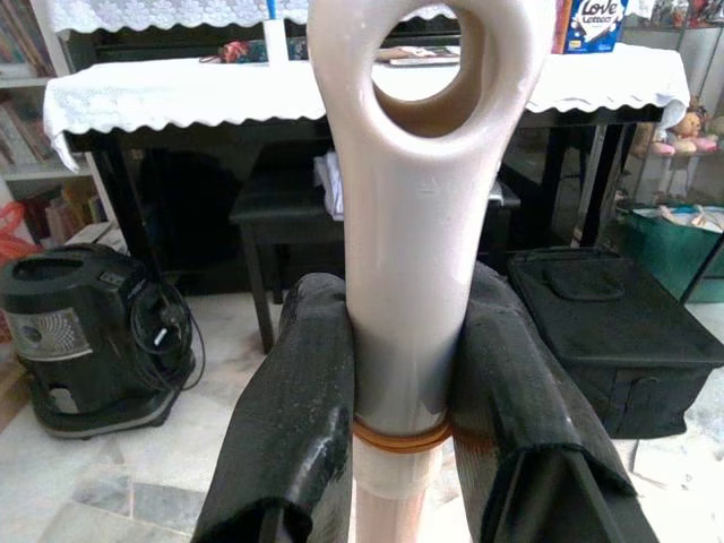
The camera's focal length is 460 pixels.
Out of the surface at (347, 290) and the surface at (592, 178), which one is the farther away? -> surface at (592, 178)
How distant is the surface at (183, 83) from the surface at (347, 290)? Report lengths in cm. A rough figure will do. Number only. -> 102
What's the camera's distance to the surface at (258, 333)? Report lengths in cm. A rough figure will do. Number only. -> 128
